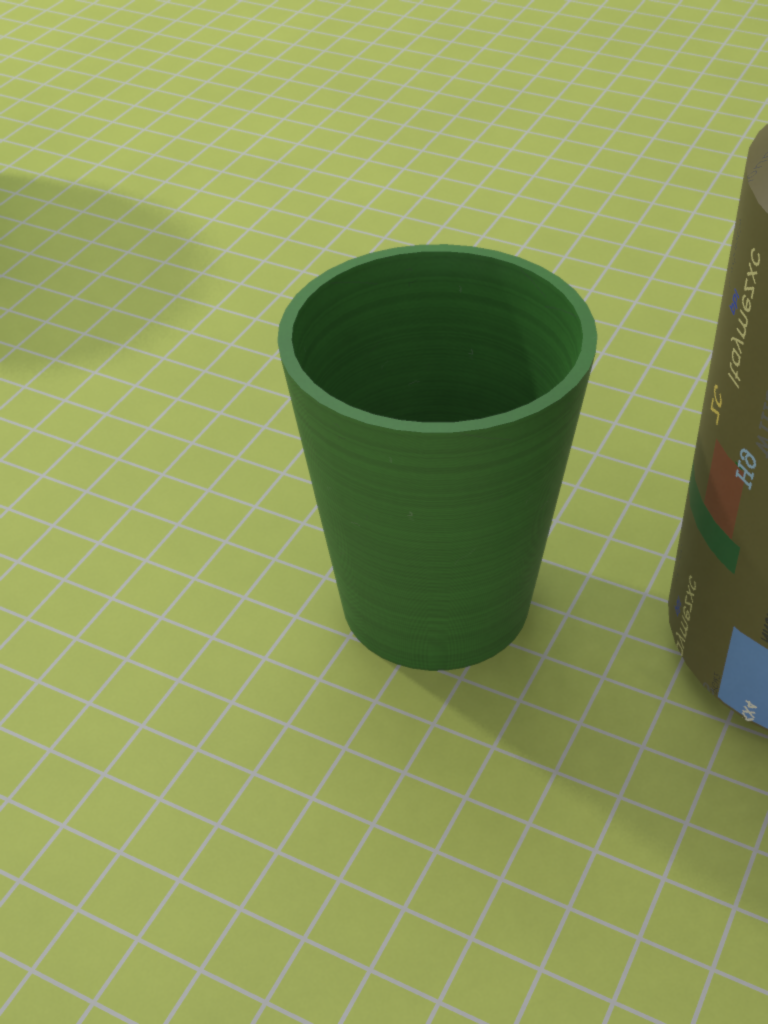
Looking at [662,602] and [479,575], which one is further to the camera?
[662,602]

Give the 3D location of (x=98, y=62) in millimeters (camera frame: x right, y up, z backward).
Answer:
(-121, 191, -571)

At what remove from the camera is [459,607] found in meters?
0.304

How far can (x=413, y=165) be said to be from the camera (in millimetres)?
501

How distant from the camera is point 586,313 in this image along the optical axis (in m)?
0.287

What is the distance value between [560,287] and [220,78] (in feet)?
1.025

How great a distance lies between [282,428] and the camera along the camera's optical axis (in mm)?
391

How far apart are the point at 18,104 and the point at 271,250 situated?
157mm

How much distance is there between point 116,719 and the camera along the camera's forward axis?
1.034 feet

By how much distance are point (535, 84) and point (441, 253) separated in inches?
10.67

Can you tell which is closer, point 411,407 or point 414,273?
point 414,273

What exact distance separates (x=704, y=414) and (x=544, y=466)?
3.6 cm

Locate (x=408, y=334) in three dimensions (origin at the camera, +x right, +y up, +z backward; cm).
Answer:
(0.6, 4.2, -31.8)

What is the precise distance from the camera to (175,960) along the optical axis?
10.65 inches

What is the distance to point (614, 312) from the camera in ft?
1.410

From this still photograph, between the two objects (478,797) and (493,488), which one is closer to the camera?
(493,488)

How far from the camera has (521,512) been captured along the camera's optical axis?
287 mm
